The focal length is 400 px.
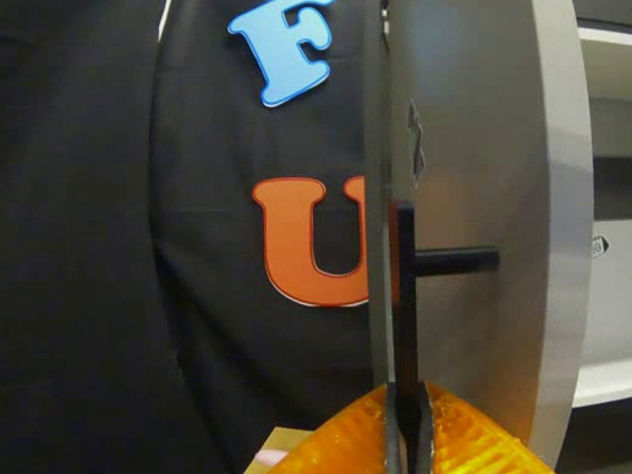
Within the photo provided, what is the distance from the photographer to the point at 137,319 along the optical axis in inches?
32.46

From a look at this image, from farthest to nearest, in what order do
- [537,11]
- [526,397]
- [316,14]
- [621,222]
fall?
[316,14]
[621,222]
[526,397]
[537,11]

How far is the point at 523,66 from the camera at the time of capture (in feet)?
0.336

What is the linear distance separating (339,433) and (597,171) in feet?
1.837

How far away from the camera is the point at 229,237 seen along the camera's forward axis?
82.7 cm

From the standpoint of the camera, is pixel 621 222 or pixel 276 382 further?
pixel 276 382

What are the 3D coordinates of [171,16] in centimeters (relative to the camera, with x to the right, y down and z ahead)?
(-41.6, -61.8, 81.4)

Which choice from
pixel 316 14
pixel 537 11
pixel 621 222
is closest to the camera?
pixel 537 11

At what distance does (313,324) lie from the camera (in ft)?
2.655

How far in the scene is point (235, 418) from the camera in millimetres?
877

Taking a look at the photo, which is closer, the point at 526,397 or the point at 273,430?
the point at 526,397

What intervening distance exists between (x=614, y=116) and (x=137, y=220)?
96.2 cm

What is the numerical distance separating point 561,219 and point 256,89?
809 millimetres

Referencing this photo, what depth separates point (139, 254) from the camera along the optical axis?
2.773 feet

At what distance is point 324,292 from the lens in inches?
31.35

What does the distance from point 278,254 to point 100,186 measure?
0.429 meters

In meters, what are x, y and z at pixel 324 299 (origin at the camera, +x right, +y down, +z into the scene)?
(0.015, 0.147, 0.798)

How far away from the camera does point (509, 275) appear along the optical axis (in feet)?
0.407

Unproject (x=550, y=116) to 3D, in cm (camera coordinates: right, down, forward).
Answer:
(6.7, -4.1, 9.4)

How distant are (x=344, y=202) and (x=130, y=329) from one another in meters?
0.583

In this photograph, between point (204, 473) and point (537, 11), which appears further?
point (204, 473)

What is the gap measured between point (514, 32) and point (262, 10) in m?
0.863

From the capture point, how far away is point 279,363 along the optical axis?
834mm
